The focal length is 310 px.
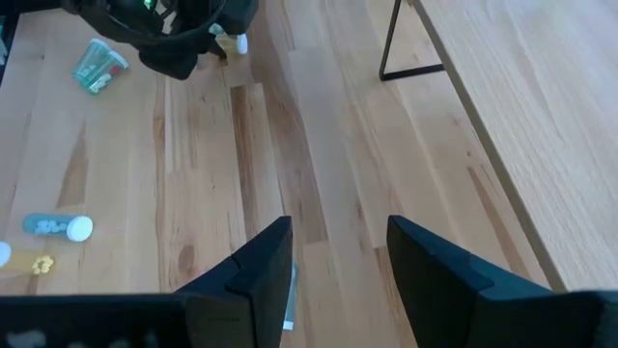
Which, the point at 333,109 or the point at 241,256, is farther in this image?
the point at 333,109

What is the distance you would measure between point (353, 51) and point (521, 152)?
0.298 metres

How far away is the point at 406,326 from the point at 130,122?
16.03 inches

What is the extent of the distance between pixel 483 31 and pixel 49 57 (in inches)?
22.37

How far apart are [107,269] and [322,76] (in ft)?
1.130

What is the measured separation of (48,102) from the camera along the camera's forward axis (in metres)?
0.421

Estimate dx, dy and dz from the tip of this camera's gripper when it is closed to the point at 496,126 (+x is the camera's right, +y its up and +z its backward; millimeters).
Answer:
(119, 53, -114)

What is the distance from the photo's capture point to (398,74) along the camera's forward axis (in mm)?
429

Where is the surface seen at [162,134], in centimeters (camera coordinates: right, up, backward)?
(-19.5, 5.1, -39.7)

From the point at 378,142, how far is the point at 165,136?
268mm

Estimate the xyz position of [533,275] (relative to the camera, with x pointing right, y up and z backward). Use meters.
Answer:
(0.225, -0.103, -0.320)

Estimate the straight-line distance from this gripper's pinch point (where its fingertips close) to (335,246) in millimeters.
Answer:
234

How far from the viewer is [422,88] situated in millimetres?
420

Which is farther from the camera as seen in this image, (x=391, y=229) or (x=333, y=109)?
(x=333, y=109)

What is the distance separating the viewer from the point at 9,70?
445 millimetres

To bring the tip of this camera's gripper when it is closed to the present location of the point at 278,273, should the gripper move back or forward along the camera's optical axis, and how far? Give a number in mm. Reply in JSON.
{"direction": "back", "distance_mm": 31}

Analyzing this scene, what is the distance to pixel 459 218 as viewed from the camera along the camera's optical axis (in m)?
0.345

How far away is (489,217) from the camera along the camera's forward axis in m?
0.345

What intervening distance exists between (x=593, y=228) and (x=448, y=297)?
190mm

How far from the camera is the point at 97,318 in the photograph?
0.035 metres

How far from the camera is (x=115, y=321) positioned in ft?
0.116

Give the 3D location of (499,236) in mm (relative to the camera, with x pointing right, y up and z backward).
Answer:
(199, -67, -336)

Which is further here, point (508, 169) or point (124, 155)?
point (124, 155)

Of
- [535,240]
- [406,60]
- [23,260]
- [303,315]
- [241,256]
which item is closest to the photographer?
[241,256]

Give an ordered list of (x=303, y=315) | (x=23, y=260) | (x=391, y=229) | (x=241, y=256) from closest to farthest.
(x=241, y=256), (x=391, y=229), (x=303, y=315), (x=23, y=260)

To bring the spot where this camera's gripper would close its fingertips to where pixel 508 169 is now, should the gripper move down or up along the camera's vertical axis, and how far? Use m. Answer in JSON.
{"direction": "up", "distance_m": 0.022}

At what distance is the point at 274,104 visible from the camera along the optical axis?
41.3 cm
